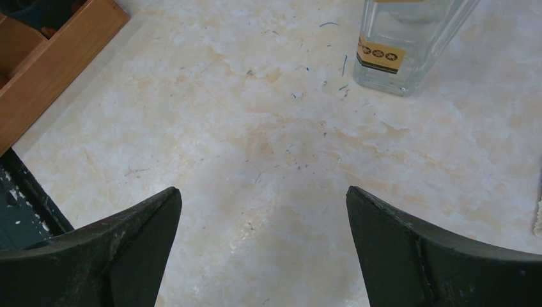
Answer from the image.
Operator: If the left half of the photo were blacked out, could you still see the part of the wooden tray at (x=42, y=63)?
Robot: no
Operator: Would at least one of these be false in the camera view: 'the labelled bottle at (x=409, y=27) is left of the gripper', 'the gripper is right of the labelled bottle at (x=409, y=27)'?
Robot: yes
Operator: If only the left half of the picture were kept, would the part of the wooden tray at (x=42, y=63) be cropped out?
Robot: no
